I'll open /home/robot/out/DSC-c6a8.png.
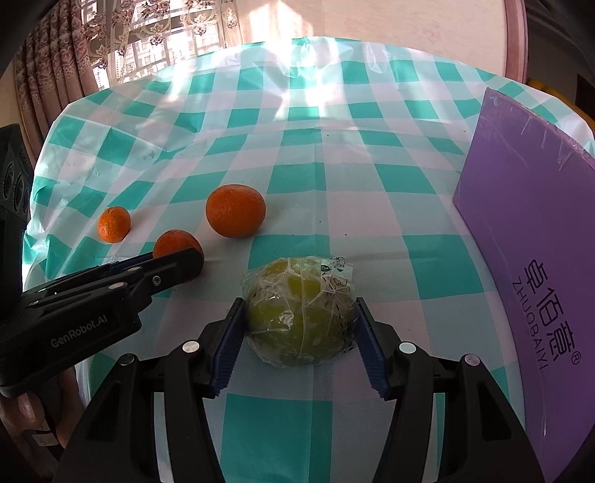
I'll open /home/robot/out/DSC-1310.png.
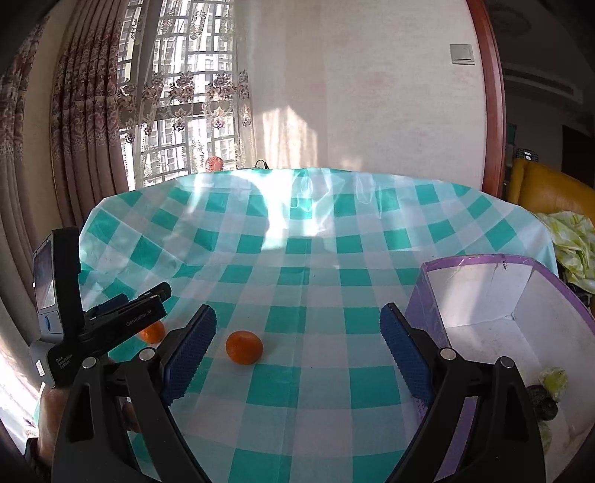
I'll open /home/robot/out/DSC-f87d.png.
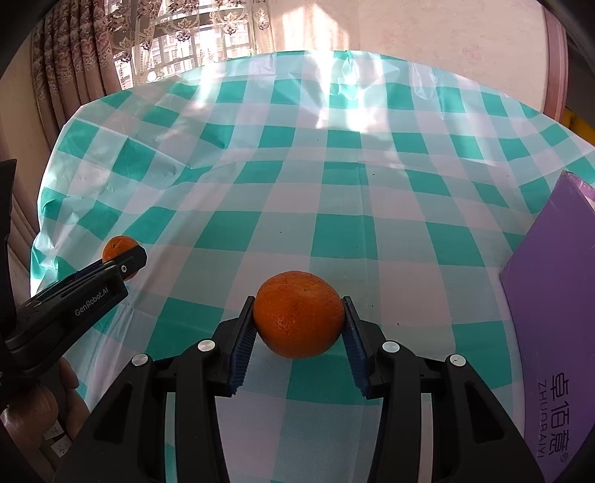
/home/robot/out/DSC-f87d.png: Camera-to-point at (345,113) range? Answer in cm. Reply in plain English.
The point at (345,113) sits about 37.0 cm away.
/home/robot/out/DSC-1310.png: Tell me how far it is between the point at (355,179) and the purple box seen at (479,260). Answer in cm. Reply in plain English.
The distance is about 38.1 cm.
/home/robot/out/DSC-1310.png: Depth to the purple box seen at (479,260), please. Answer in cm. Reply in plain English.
I'd say 23.8 cm.
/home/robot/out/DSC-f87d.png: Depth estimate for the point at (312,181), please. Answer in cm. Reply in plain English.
Looks like 27.1 cm.
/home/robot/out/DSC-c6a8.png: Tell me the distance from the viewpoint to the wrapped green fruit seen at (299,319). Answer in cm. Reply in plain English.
9.2 cm from the camera.
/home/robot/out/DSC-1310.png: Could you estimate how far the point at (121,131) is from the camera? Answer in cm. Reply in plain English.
That's 73.5 cm.
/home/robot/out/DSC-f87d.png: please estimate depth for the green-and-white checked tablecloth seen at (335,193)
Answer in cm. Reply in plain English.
25.0 cm or so.
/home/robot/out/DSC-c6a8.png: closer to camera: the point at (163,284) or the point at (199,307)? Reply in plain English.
It looks like the point at (163,284) is nearer.
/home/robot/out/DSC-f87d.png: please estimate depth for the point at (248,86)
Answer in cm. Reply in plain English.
Depth: 37.0 cm.
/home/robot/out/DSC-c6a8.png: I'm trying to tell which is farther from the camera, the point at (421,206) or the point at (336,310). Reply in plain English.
The point at (421,206), I'd say.
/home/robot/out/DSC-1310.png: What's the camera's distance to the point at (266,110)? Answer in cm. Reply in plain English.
It's about 103.1 cm away.
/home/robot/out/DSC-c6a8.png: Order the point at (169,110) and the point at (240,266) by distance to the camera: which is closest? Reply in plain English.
The point at (240,266) is nearer.
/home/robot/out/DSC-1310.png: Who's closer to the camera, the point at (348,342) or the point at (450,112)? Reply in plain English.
The point at (348,342), I think.
